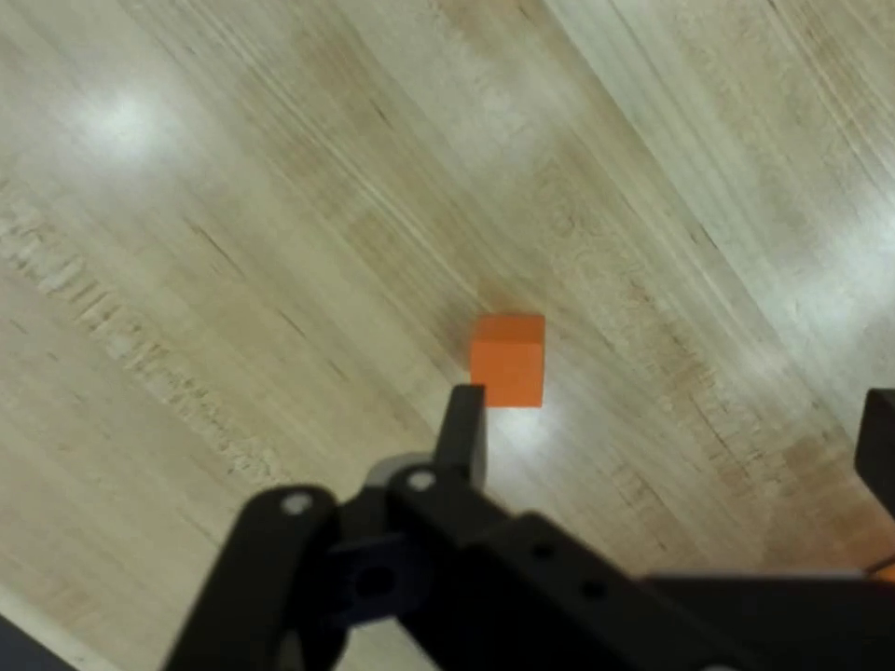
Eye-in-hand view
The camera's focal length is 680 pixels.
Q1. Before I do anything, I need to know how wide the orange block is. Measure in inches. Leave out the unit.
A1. 1.0

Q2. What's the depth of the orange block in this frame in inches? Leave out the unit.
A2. 9.3

